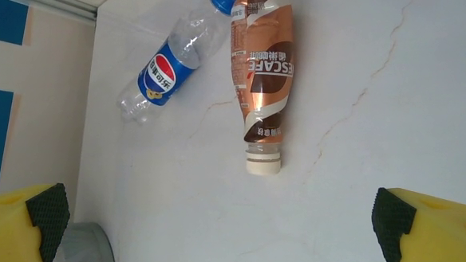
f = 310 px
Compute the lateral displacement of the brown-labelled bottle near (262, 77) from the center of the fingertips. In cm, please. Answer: 3.7 cm right
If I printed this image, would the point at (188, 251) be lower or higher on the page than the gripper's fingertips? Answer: Lower
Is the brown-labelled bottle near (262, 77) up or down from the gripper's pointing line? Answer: Down
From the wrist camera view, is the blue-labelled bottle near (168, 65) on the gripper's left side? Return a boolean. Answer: True
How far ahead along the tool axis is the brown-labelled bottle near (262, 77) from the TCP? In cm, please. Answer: 18.3 cm
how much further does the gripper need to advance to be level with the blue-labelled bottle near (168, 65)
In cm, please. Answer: 28.8 cm
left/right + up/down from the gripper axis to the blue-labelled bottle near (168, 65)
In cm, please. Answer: 6.3 cm left, 7.5 cm down
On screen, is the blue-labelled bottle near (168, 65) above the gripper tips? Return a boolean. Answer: True
